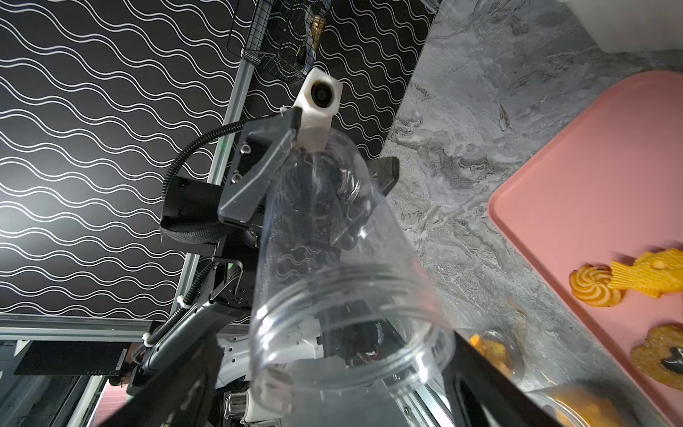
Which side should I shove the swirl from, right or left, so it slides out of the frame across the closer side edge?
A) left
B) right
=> A)
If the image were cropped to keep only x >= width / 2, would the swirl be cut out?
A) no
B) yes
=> A)
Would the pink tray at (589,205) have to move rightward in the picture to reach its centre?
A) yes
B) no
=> B)
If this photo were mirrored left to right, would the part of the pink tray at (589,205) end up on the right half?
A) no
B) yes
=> A)
